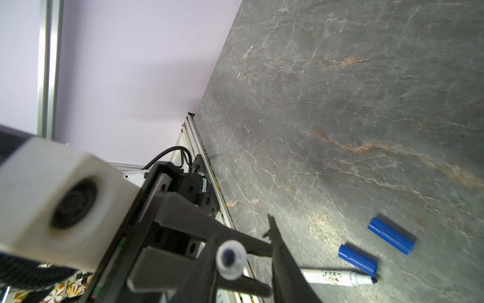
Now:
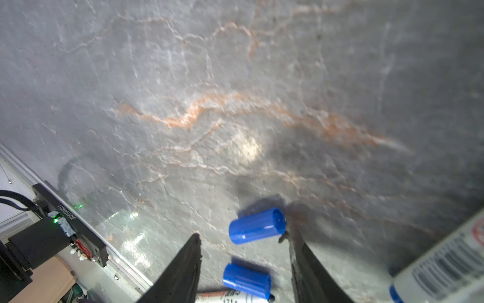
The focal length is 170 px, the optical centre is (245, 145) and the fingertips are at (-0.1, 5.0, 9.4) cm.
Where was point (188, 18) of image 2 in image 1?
[386, 110]
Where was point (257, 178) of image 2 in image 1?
[396, 191]
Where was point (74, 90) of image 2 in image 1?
[286, 117]
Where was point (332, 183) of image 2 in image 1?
[453, 205]
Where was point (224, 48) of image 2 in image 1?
[402, 126]
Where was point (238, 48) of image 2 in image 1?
[412, 128]
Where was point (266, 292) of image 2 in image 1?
[372, 273]
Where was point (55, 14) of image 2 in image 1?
[303, 88]
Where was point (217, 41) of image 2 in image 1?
[399, 122]
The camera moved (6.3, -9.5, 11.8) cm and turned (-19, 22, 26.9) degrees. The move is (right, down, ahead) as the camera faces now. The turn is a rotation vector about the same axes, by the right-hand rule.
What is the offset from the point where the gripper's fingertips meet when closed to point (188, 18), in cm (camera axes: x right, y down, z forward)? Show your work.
Match in image 1: (386, 110)
Lens distortion: small
Without the rotation = (386, 110) rotated by (19, -22, -26.9) degrees = (274, 12)
Parallax in x = 274 - 188 = 86 px
Pixels from centre = 274 - 245 = 29 px
Depth = (focal length × move right - pixels from centre × move ahead) / parallax = (170 × 6.3 - 29 × 11.8) / 86 = (1071 - 342.2) / 86 = 728.8 / 86 = 8.5 cm
Right of the camera ≈ -2.8 cm
Down from the camera ≈ -6.0 cm
Offset = (right, down, depth) - fingertips = (-2.8, -6.0, 8.5) - (-0.1, 5.0, 9.4) = (-2.7, -11.0, -0.9) cm
Between the fingers? no
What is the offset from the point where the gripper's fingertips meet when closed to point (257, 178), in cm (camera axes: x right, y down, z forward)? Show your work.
Match in image 1: (396, 191)
Lens distortion: small
Without the rotation = (396, 191) rotated by (19, -22, -26.9) degrees = (301, 86)
Parallax in y = 86 - 178 = -92 px
Pixels from centre = 86 - 145 = -59 px
Depth = (focal length × move down - pixels from centre × move ahead) / parallax = (170 × (-9.5) - (-59) × 11.8) / (-92) = (-1615 - (-696.2)) / (-92) = -918.8 / (-92) = 10.0 cm
Right of the camera = (x - centre x) × depth / focal length = (257 - 245) × 10.0 / 170 = 0.7 cm
Down from the camera = (y - centre y) × depth / focal length = (178 - 145) × 10.0 / 170 = 1.9 cm
Offset = (right, down, depth) - fingertips = (0.7, 1.9, 10.0) - (-0.1, 5.0, 9.4) = (0.8, -3.1, 0.6) cm
Between the fingers? no
